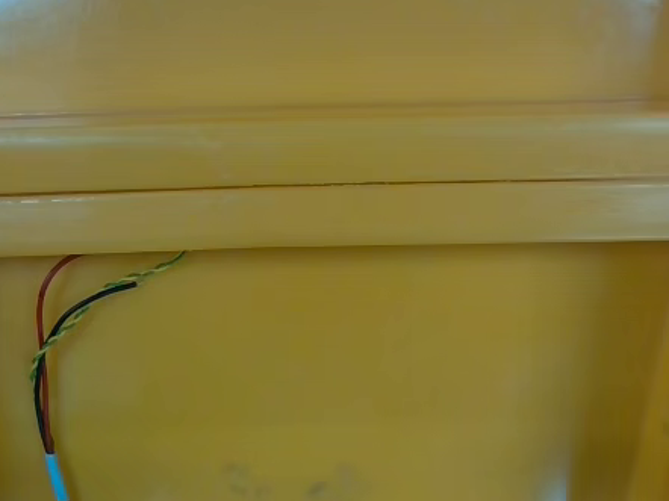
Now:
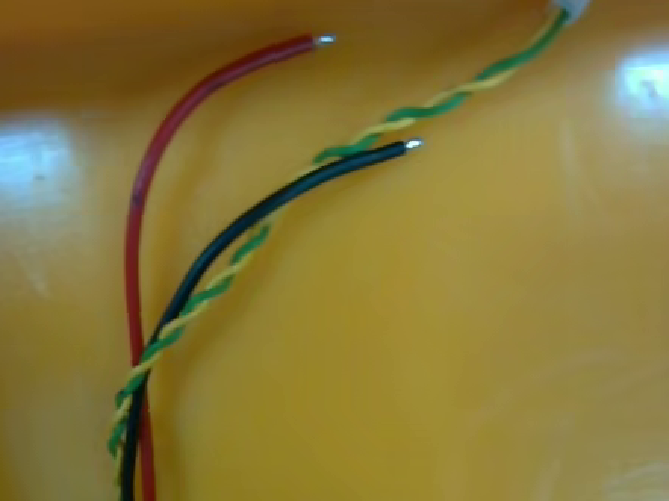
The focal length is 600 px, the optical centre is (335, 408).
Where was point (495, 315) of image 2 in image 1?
[174, 345]
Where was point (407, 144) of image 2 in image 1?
[137, 283]
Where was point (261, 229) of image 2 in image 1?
[86, 308]
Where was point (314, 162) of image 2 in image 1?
[104, 287]
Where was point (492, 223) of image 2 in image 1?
[170, 313]
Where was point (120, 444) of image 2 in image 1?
[34, 377]
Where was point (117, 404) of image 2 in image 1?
[33, 363]
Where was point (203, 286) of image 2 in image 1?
[66, 326]
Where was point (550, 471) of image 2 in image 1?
[202, 406]
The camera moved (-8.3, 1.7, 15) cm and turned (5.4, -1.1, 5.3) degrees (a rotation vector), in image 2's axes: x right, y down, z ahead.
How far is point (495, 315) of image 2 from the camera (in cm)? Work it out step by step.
Match in image 1: (174, 345)
Lens distortion: small
Corrected for the turn = (174, 345) rotated by (-5.4, 1.1, -5.3) degrees = (184, 416)
Parallax in x = 184 - 495 = -311 px
Pixels from centre = 184 - 335 = -151 px
Depth = (focal length * move right - pixels from centre * move ahead) / parallax = (600 * (-8.3) - (-151) * 15) / (-311) = (-4980 - (-2265)) / (-311) = -2715 / (-311) = 8.7 cm
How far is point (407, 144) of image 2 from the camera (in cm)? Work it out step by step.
Match in image 1: (137, 283)
Lens distortion: small
Corrected for the turn = (137, 283) rotated by (-5.4, 1.1, -5.3) degrees = (144, 359)
Parallax in x = 144 - 407 = -263 px
Pixels from centre = 144 - 335 = -191 px
Depth = (focal length * move right - pixels from centre * move ahead) / parallax = (600 * (-8.3) - (-191) * 15) / (-263) = (-4980 - (-2865)) / (-263) = -2115 / (-263) = 8.0 cm
